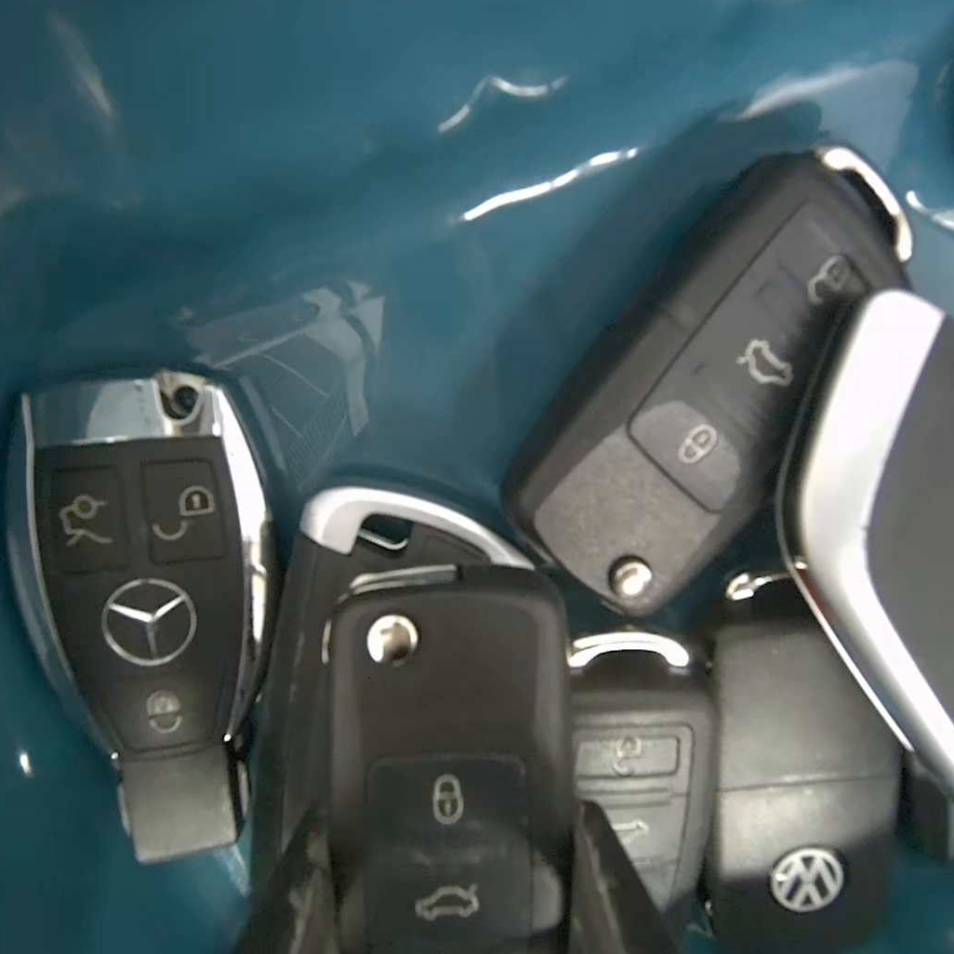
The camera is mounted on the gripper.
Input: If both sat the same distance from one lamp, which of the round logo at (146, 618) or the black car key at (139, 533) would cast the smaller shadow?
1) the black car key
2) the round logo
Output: 2
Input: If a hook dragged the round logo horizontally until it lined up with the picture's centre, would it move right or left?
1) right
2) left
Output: 1
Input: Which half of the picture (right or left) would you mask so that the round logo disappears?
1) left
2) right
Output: 1
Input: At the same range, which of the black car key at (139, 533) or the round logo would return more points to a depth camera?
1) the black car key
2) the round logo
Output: 1
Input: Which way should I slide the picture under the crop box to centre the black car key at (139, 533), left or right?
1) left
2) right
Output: 2
